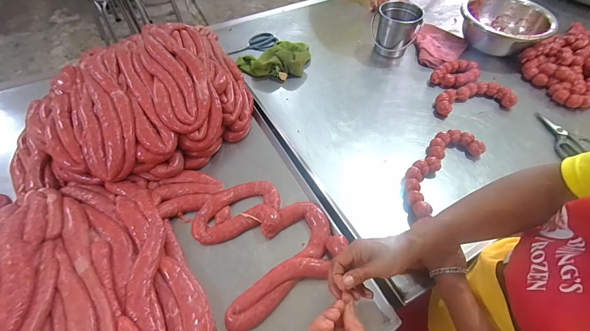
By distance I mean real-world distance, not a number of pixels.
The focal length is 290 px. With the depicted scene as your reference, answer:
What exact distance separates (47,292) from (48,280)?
2.0 centimetres

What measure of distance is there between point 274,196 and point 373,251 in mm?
282

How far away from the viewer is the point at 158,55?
0.731 m

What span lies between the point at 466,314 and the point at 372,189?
0.302 m

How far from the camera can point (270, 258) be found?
0.592 meters

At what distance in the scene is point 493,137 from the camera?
78.6cm

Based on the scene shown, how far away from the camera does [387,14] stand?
938 mm

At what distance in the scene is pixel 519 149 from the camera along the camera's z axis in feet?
2.471

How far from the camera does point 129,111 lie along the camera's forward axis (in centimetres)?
65.8

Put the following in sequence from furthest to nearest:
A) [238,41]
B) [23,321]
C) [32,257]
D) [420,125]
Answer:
1. [238,41]
2. [420,125]
3. [32,257]
4. [23,321]

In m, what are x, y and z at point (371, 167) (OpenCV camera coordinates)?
(0.189, 0.005, 0.715)

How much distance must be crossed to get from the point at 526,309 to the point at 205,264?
52.0 cm

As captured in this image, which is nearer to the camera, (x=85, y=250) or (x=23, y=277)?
(x=23, y=277)

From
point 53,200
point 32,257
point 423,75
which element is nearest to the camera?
point 32,257

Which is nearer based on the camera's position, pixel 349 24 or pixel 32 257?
pixel 32 257

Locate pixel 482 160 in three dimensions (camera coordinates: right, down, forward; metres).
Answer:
(0.471, -0.011, 0.731)

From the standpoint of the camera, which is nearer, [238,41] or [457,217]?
[457,217]

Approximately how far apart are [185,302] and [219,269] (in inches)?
3.73

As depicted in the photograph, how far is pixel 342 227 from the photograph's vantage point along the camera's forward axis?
605 millimetres

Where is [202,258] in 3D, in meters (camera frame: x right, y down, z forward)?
(-0.187, 0.189, 0.587)

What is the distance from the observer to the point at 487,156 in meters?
0.741

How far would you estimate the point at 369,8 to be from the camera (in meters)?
1.183

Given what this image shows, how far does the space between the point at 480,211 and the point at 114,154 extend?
27.08 inches
